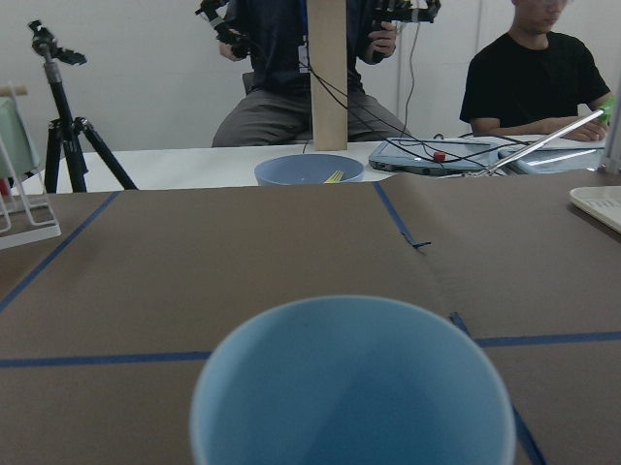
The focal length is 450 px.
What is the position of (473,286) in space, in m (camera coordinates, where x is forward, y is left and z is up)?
(0.422, -0.151, -0.048)

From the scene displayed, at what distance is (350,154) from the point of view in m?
1.231

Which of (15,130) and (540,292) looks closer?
(540,292)

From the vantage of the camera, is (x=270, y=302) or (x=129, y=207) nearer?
(x=270, y=302)

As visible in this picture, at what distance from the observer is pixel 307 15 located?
1151 millimetres

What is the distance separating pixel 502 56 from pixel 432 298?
143.8 cm

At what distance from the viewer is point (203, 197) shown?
657 millimetres

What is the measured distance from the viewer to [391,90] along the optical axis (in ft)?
8.122

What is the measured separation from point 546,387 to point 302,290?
8.30 inches

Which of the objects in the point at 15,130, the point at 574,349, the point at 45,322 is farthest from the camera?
the point at 15,130

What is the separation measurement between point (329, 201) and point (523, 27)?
4.279 feet

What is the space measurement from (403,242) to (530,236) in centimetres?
14.6

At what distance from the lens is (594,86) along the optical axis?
1.579m

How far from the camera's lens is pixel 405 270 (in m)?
0.449

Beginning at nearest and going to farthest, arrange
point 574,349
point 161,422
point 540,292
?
point 161,422 → point 574,349 → point 540,292

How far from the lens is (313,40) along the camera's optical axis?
3.836 ft

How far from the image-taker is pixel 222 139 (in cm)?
141.4

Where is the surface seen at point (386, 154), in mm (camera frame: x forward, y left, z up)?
(1115, -187, 200)

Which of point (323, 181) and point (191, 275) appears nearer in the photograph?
point (191, 275)

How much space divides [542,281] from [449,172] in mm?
631

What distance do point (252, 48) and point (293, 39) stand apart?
15.8 centimetres

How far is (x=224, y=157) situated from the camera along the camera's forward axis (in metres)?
1.247

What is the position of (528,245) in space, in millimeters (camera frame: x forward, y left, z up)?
(494, -238, -11)
